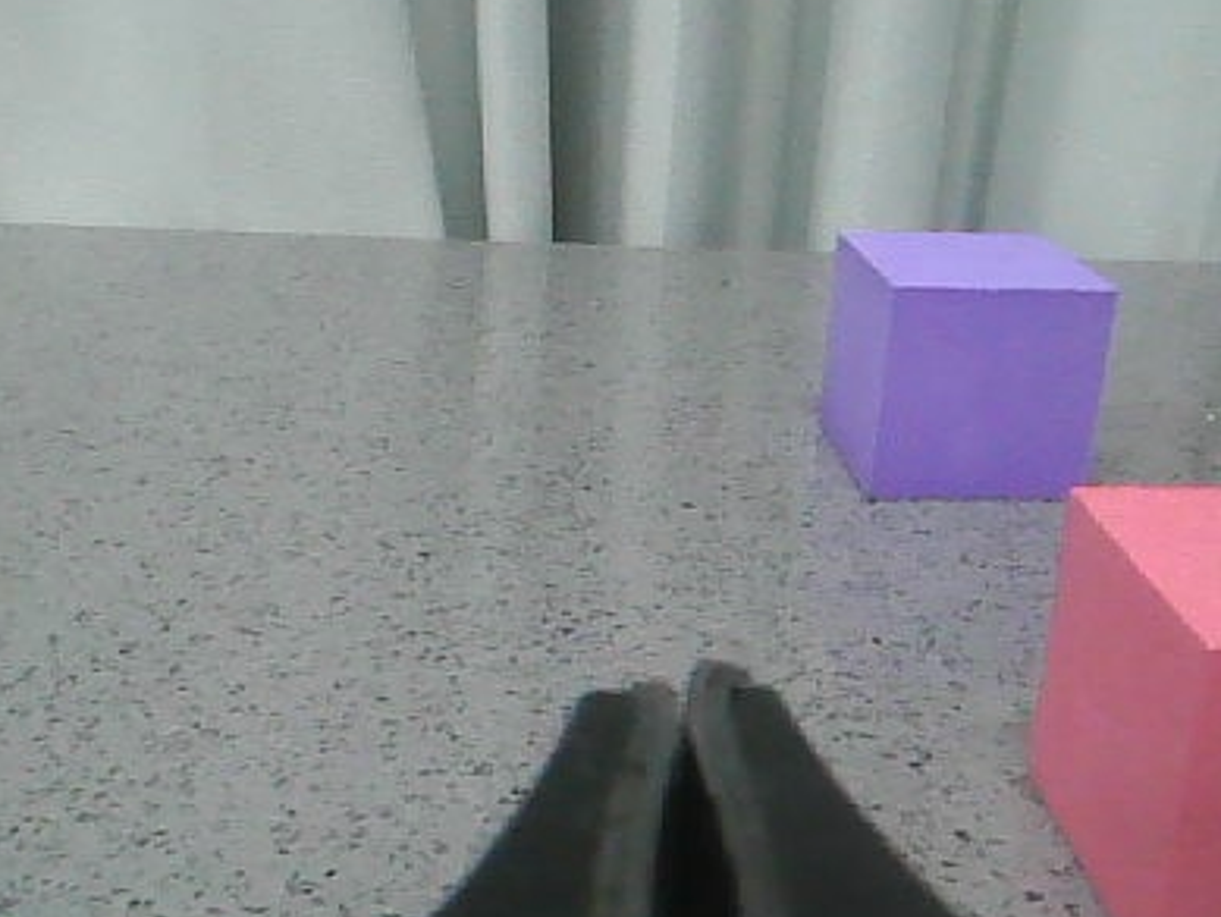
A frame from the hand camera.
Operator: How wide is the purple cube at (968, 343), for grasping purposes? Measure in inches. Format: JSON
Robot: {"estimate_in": 3.1}
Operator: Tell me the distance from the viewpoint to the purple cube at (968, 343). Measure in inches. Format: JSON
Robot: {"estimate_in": 15.7}
